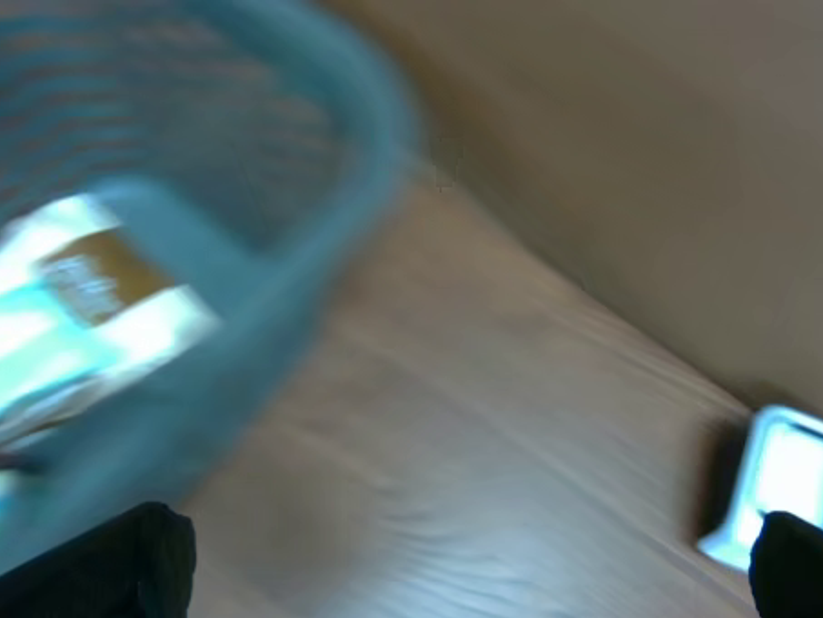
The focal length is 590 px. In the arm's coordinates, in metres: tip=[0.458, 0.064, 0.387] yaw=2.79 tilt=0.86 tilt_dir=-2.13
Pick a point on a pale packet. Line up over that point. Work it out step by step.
Pale packet: pixel (48, 328)
Where the gripper would land: (343, 555)
Gap right in the picture ≈ -0.211 m
Gap up in the picture ≈ 0.140 m
Picture right, in the arm's axes = (cos(yaw), sin(yaw)) = (cos(2.79), sin(2.79)) = (-0.939, 0.344)
Picture up, in the arm's axes = (-sin(yaw), cos(yaw)) = (-0.344, -0.939)
Move = gap right × picture right + gap up × picture up = -0.211 × (-0.939, 0.344) + 0.140 × (-0.344, -0.939) = (0.150, -0.204) m
Target = tip + move = (0.458, 0.064) + (0.150, -0.204) = (0.608, -0.140) m
Length of the move = √(0.150² + (-0.204)²) = 0.253 m
Lined up before moving (within 0.02 m)? 0.253 ≥ 0.02, so no
